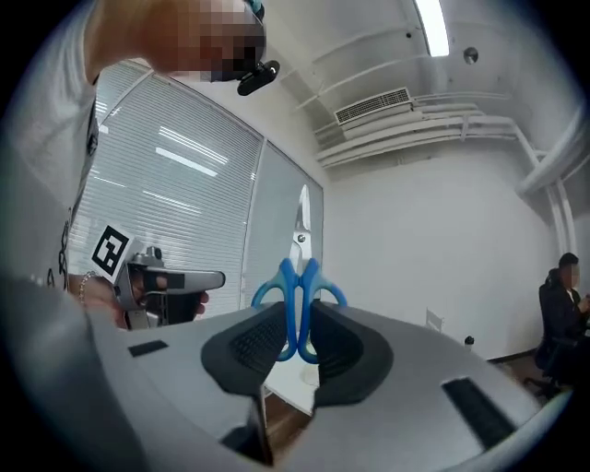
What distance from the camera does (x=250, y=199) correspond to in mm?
1004

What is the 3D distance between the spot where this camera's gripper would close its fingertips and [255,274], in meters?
0.960

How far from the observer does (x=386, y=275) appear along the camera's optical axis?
1.433 meters

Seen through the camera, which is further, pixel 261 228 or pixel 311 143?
pixel 311 143

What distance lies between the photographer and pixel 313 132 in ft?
6.081

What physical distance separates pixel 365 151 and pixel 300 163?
88.4 cm

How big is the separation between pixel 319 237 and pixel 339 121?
1442 mm

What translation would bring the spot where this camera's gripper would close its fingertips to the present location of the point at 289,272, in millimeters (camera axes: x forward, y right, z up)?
(1, 1, 23)

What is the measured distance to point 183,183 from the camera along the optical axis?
0.659 metres

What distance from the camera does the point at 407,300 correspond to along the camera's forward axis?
4.024ft

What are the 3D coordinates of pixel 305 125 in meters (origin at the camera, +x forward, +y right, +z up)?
(1.701, 0.128, 1.552)

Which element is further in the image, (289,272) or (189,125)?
(189,125)

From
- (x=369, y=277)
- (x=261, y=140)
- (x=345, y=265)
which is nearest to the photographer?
(x=261, y=140)

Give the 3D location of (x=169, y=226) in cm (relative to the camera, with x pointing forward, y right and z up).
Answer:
(60.0, -69.0, 4.3)

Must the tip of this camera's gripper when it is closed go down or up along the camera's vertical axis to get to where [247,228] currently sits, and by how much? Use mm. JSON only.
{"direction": "up", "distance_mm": 96}

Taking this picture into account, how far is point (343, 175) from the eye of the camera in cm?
210.2

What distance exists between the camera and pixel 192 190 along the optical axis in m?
0.697

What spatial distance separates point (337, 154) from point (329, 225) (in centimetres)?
101.3

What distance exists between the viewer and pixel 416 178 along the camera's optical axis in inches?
54.84

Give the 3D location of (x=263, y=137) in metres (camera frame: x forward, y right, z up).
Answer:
(1.113, -0.306, 0.885)

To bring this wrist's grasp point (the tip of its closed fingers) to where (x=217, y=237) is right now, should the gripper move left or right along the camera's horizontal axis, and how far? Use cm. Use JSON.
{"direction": "left", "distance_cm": 49.1}

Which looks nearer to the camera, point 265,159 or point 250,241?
point 250,241

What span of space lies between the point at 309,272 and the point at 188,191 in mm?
908

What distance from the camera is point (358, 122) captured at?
1304mm

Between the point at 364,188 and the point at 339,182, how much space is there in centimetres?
43.2

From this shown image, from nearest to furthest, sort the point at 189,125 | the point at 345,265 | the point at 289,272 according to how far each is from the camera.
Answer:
the point at 289,272 < the point at 189,125 < the point at 345,265

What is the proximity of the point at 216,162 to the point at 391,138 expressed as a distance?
1890mm
